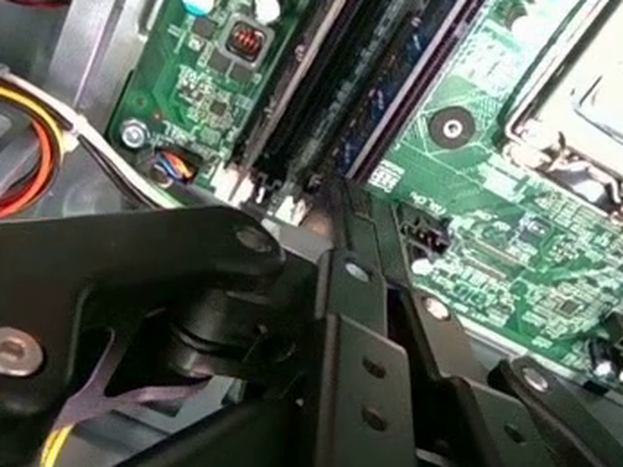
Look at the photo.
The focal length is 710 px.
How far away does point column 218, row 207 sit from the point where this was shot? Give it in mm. 122 millimetres
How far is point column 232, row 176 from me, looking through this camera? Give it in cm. 18.1 centimetres
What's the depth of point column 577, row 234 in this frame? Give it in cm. 20.5 centimetres
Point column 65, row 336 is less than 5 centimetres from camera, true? no
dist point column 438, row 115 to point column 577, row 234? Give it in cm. 5.5 centimetres
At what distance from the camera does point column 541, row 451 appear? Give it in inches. 3.7 inches
